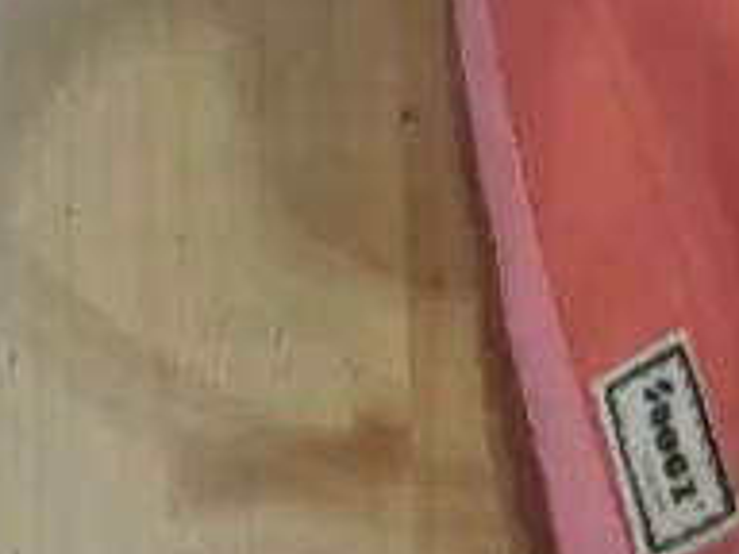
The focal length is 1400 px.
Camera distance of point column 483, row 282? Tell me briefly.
12.0 inches or so.

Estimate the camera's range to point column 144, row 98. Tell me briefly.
12.8 inches from the camera.

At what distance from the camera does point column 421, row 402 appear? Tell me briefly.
I'd estimate 11.4 inches.

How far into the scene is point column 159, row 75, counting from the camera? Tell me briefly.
The depth is 13.0 inches.

